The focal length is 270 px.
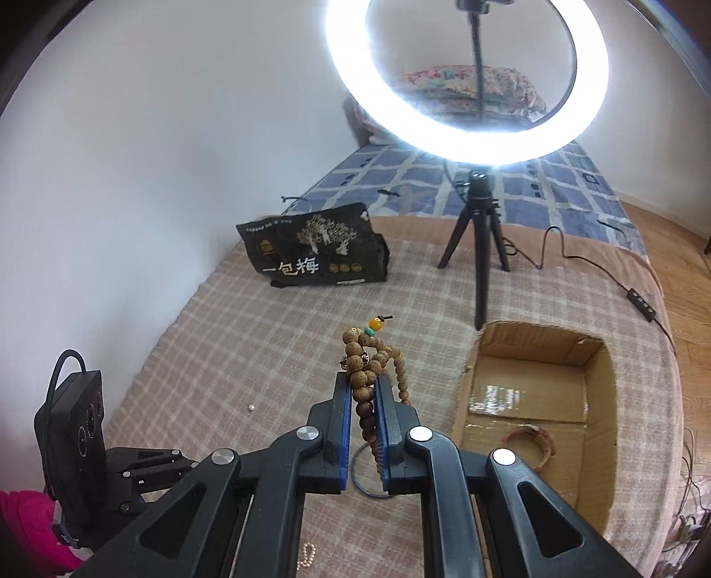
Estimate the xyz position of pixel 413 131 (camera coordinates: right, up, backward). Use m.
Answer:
(0.054, 0.174, -0.224)

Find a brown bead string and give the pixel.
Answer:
(362, 369)

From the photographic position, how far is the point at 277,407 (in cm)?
34.5

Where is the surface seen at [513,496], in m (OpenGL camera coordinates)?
(0.037, -0.044, -0.045)

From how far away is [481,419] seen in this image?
0.869 ft

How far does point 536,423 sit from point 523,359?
0.09 meters

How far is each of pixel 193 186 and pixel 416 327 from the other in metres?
0.58

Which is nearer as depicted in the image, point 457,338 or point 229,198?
point 457,338

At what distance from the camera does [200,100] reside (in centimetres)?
42.7

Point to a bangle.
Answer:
[527, 440]

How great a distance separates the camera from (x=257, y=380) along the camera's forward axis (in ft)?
1.25

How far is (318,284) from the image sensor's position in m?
0.48

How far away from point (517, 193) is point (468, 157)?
484 mm

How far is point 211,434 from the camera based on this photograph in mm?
335

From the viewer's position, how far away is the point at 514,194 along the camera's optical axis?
0.57 metres

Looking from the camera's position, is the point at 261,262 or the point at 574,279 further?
the point at 261,262

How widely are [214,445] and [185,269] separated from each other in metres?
0.42

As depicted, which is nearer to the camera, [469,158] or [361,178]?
[469,158]

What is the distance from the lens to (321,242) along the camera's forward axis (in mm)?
416
